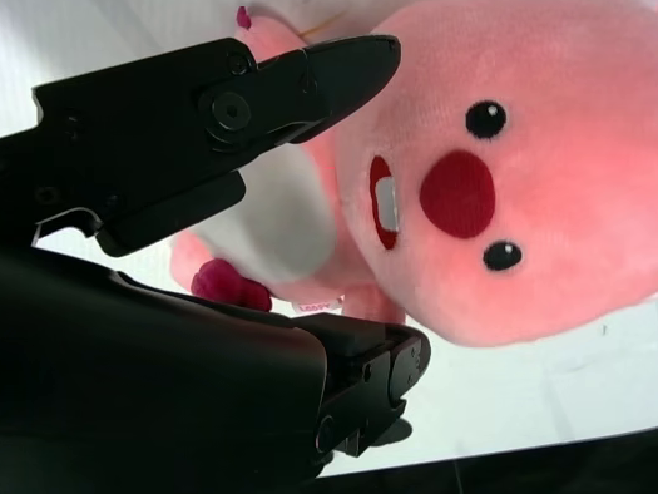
(1) Which one is closer up, the surface at (178, 120) or the surface at (151, 45)?
Solution: It's the surface at (178, 120).
(2) Compute the depth of the surface at (133, 74) in camera coordinates. No need to be exact.
Solution: Depth: 7 centimetres.
(3) How much more remote from the camera is the surface at (243, 33) than the surface at (347, 55)? No need to be exact.
Solution: Looks like 9 centimetres.
